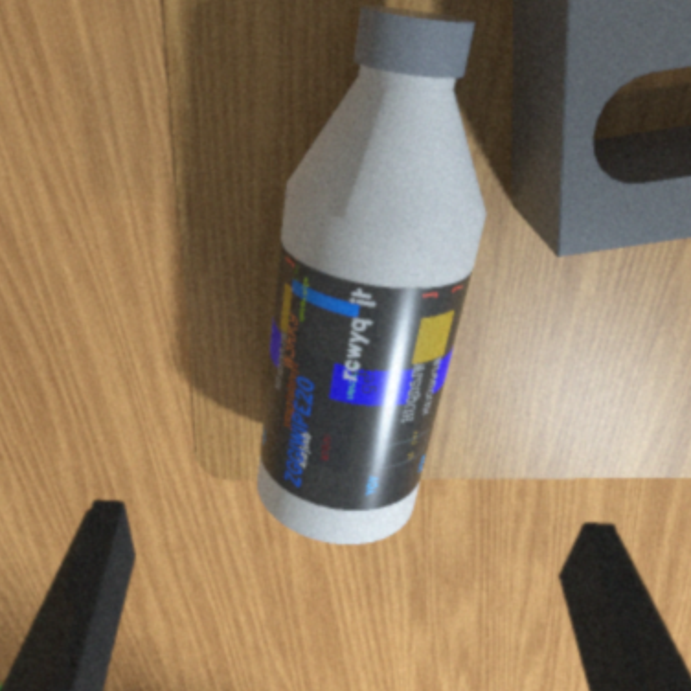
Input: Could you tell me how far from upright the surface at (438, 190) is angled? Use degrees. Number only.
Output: 55
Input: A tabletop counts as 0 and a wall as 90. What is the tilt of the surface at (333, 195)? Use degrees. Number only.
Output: 48
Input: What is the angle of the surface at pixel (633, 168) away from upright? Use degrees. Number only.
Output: 0
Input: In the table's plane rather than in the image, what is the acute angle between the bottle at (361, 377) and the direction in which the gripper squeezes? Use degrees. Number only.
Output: 86
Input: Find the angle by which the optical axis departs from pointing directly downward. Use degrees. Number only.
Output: 29
